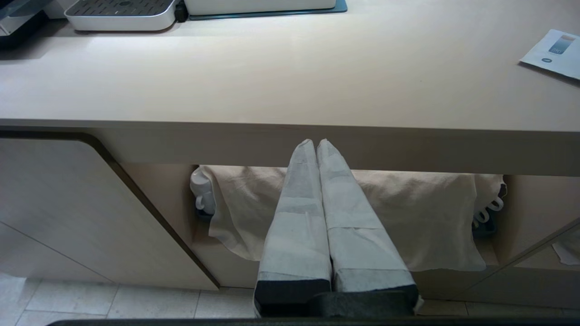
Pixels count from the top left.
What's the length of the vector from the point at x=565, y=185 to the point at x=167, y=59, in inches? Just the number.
29.5
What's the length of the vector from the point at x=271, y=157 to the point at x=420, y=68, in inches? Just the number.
10.1
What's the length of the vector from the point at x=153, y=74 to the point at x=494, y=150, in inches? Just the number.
19.5
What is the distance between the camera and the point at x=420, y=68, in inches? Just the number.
16.9
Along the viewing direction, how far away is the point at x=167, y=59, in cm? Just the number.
46.9
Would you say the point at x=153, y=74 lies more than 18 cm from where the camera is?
Yes.
